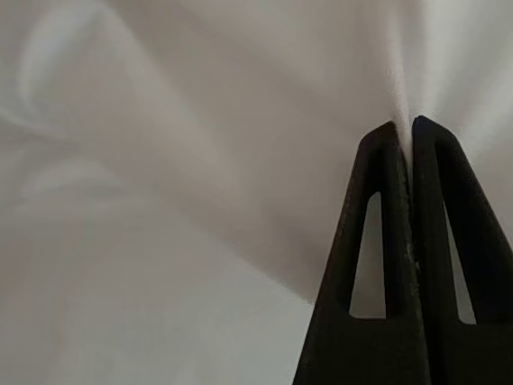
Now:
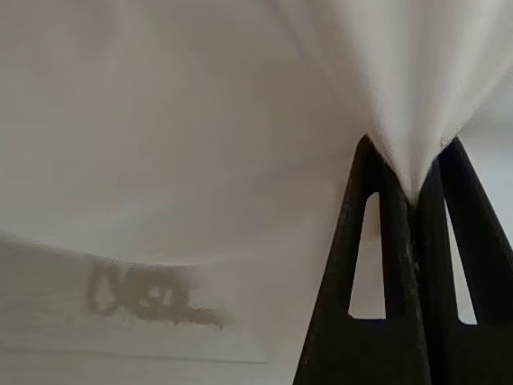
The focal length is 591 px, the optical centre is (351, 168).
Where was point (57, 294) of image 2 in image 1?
out of view
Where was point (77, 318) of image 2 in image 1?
out of view
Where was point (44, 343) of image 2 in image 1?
out of view
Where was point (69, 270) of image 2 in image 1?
out of view
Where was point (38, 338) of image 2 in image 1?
out of view
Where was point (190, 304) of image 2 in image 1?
out of view
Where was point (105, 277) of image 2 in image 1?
out of view
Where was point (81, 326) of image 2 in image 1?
out of view
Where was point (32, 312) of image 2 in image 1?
out of view
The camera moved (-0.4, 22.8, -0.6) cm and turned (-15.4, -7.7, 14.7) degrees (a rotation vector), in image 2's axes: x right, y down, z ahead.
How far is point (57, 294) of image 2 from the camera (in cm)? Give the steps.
Same point in image 1: out of view, so can't triangulate
Depth by eye ~ 75.9 cm
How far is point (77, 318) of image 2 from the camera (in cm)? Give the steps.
Same point in image 1: out of view, so can't triangulate
Depth by eye ~ 76.2 cm
